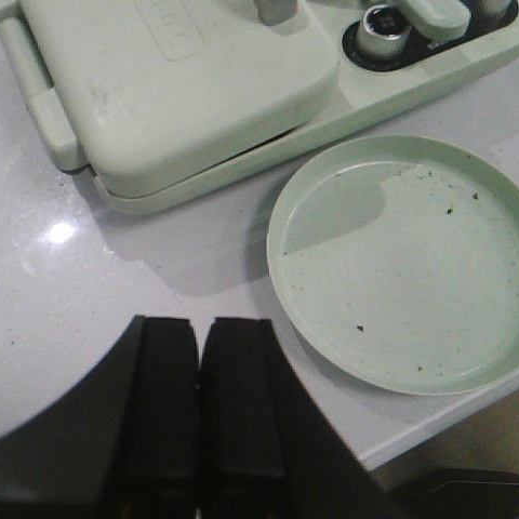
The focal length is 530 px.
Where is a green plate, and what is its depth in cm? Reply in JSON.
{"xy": [408, 261], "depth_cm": 36.6}
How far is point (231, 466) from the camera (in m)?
0.072
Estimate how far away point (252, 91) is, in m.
0.313
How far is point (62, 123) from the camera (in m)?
0.332
